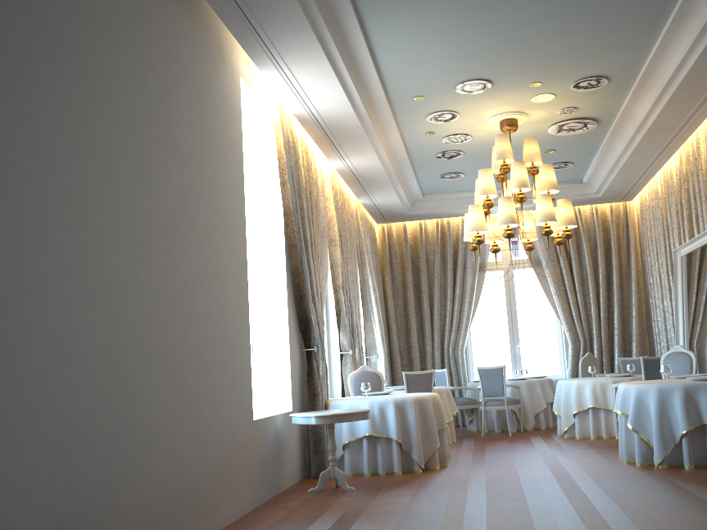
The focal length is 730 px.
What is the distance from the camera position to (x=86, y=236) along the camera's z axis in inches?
160

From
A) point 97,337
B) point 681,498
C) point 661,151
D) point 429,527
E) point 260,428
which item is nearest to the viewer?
point 97,337

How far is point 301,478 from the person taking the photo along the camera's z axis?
8.11 meters

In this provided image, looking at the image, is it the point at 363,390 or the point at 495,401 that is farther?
the point at 495,401

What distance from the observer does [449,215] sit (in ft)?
46.3

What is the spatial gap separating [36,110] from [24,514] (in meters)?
1.94

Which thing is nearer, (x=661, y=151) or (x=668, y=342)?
(x=661, y=151)

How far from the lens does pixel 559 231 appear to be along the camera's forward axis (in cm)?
936

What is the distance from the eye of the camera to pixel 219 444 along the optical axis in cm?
577

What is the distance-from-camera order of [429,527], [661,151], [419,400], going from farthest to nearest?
[661,151] > [419,400] > [429,527]

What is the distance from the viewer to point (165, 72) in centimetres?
532

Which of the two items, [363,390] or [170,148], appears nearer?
[170,148]

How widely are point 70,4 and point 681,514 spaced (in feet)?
16.9

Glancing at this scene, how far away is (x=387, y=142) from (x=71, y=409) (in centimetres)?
693

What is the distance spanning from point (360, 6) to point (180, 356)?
3.42m

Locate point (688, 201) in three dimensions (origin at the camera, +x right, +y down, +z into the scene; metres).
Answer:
(4.94, -0.93, 10.57)

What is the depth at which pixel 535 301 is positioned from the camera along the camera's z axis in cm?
2056

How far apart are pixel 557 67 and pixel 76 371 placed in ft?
20.2

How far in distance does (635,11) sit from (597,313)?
25.7 ft

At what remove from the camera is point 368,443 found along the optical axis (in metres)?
8.04

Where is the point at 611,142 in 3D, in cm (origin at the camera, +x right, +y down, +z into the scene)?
(382, -181, 1067)

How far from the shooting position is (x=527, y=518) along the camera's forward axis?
5.31 meters

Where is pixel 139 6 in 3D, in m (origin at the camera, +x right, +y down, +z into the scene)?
(-1.45, -1.75, 4.99)
